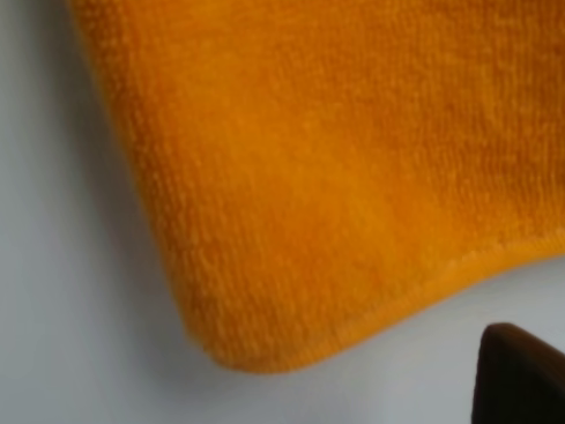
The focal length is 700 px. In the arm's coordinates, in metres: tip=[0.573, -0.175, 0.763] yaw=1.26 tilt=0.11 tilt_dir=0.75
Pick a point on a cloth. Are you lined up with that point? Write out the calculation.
Cloth: at (329, 89)
Going straight down, the gripper lands at: (219, 335)
Error right in the picture ≈ 0.020 m
Error up in the picture ≈ 0.038 m
Picture right, in the arm's axes = (cos(yaw), sin(yaw)) = (cos(1.26), sin(1.26)) = (0.306, 0.952)
Picture up, in the arm's axes = (-sin(yaw), cos(yaw)) = (-0.952, 0.306)
Move = error right × picture right + error up × picture up = 0.020 × (0.306, 0.952) + 0.038 × (-0.952, 0.306) = (-0.030, 0.031) m
Goal = tip + move = (0.573, -0.175) + (-0.030, 0.031) = (0.543, -0.144) m
Length of the move = √((-0.030)² + 0.031²) = 0.043 m
Lined up (within 0.02 m)? 0.043 ≥ 0.02, so no
